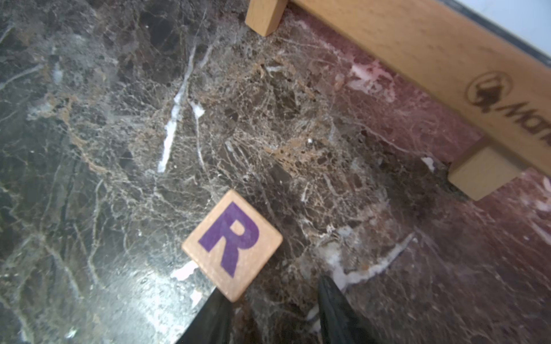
the light-wood letter block seen at (x=234, y=241) - width (metres):
0.029
measured depth of the light-wood letter block seen at (x=234, y=241) (metres):
0.075
